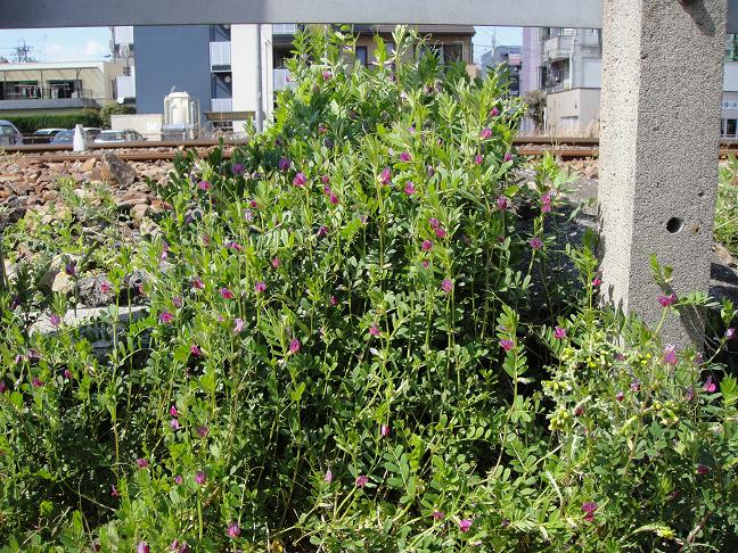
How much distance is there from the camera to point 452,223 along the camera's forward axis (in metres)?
2.71

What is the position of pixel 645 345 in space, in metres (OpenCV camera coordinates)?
(0.78, 0.19, 2.44)

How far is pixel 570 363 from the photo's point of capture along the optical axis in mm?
2523

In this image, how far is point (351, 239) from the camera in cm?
278

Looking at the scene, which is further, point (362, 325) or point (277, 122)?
point (277, 122)

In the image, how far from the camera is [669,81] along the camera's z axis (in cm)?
288

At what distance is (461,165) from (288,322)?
83 centimetres

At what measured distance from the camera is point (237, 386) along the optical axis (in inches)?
93.6

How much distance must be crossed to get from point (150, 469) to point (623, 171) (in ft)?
5.99

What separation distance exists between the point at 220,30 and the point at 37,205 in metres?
40.4

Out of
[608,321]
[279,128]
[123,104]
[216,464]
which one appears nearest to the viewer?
[216,464]

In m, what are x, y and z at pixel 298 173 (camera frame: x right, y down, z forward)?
(-0.24, -0.35, 2.96)

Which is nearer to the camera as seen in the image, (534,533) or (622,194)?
(534,533)

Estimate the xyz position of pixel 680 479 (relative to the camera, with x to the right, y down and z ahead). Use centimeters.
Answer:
(88, 58, 246)

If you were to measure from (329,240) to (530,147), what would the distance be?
312 inches

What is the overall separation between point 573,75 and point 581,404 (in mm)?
49243

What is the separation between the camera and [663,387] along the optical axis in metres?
2.50

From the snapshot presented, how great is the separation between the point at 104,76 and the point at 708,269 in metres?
75.6

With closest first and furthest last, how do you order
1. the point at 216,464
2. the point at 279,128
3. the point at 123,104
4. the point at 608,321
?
the point at 216,464 → the point at 608,321 → the point at 279,128 → the point at 123,104

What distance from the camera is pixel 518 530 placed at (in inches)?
92.7

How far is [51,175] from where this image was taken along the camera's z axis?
25.3 ft

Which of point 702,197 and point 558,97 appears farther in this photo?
point 558,97

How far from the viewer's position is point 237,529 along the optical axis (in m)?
2.23
